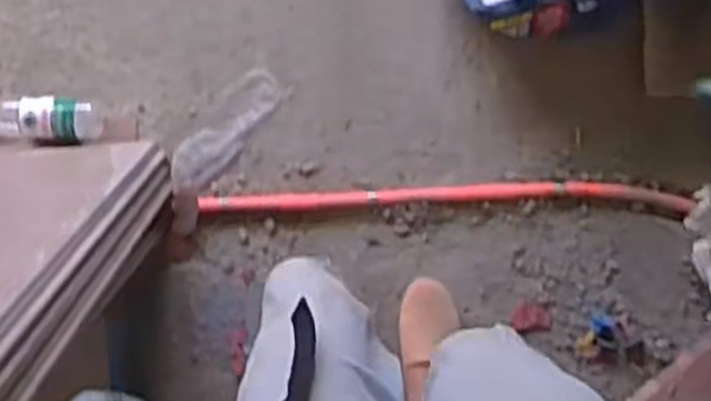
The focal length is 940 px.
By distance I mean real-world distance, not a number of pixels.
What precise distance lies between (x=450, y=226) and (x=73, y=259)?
654 millimetres

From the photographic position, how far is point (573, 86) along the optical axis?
54.85 inches

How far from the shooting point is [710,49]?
1.356 metres

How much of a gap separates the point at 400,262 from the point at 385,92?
260 millimetres

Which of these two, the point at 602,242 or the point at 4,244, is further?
the point at 602,242

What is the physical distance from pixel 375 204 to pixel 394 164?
0.218ft

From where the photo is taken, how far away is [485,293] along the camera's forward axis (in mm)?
1435

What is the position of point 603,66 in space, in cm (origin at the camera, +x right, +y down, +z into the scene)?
(35.6, -19.4, 137.9)

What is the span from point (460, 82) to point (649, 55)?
276mm

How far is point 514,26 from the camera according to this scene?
132.4cm

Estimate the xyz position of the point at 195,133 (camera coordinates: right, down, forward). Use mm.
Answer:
(-248, -103, 1441)

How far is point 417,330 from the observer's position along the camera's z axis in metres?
1.422

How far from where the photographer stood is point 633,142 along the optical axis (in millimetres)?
1393

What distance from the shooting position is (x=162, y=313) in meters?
1.445

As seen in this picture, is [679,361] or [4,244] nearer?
[4,244]

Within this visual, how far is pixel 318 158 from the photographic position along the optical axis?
1443 mm

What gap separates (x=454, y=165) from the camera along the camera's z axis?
1.429 m

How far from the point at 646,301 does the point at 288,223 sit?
21.42 inches

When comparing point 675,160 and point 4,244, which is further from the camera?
point 675,160

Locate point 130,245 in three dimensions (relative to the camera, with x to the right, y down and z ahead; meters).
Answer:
(-0.280, 0.056, 1.152)

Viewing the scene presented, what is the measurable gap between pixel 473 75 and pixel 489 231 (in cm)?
23.5
